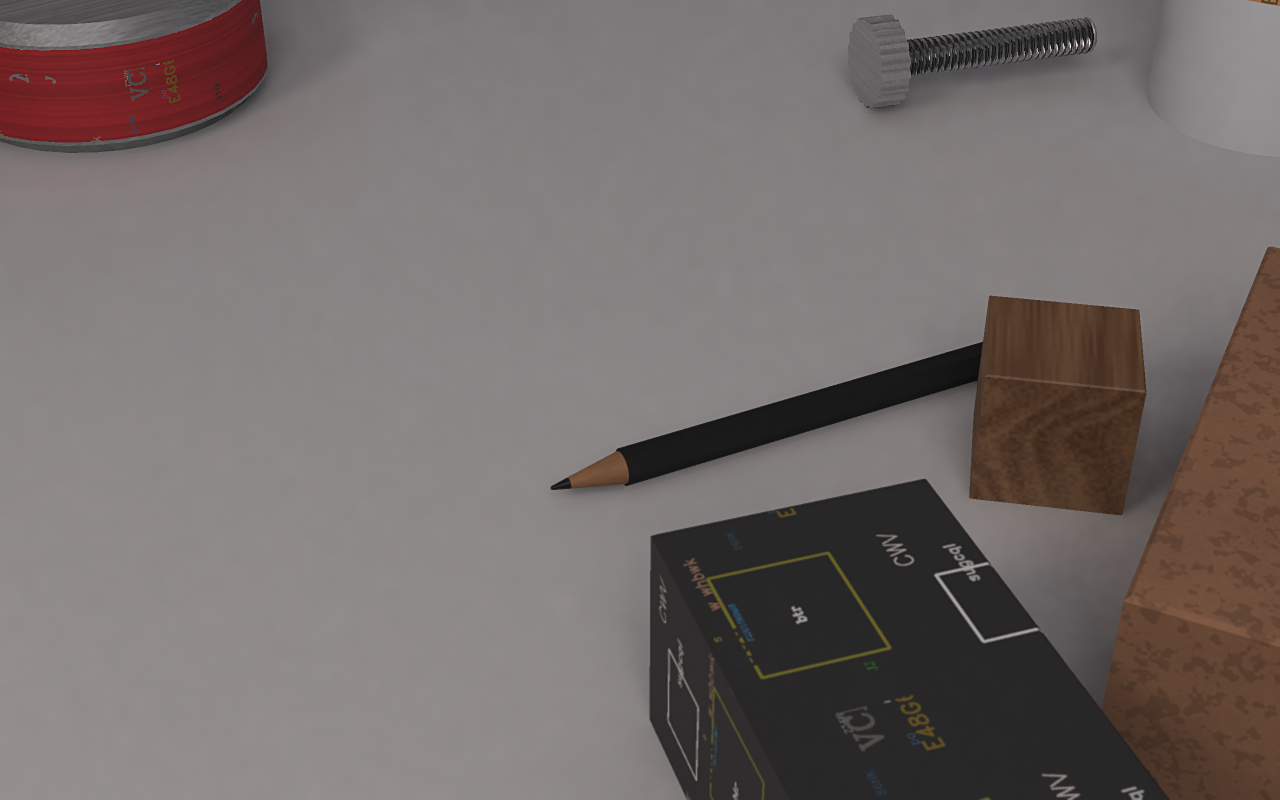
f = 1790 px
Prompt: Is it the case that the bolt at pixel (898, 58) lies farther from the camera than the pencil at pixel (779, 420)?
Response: Yes.

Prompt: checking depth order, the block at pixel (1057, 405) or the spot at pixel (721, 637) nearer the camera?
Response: The nearer one is the spot at pixel (721, 637).

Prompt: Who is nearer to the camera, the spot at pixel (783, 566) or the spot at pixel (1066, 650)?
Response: The spot at pixel (783, 566) is nearer the lens.

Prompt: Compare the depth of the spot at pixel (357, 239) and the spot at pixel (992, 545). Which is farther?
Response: Probably the spot at pixel (357, 239).

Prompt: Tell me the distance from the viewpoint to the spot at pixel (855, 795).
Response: Around 22.6 centimeters.

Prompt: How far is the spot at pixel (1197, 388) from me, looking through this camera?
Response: Maybe 37.2 centimeters.

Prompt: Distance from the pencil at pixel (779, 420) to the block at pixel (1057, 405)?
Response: They're about 5.5 centimeters apart.

